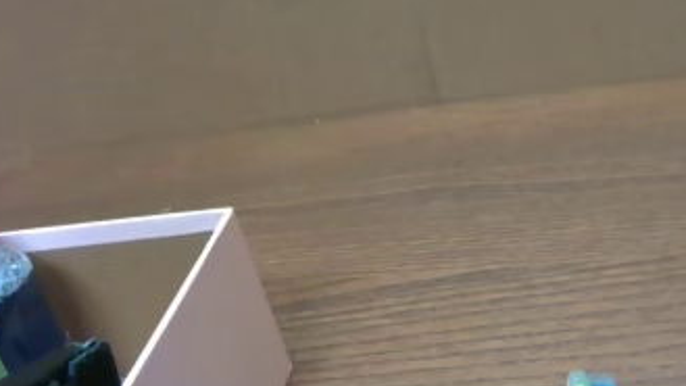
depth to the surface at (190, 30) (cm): 65
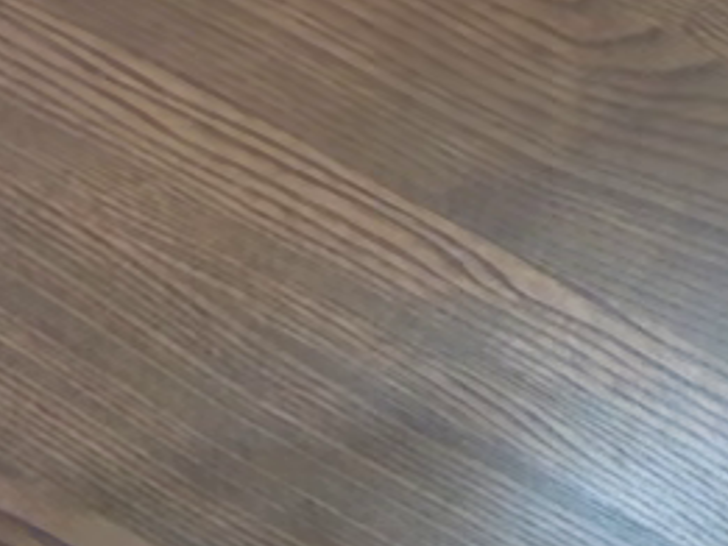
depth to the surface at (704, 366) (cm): 34
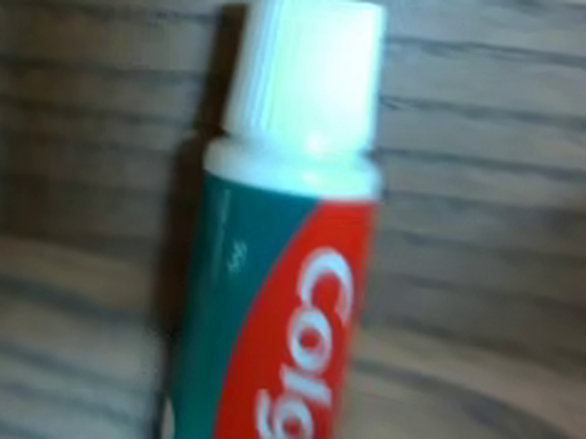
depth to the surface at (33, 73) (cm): 11
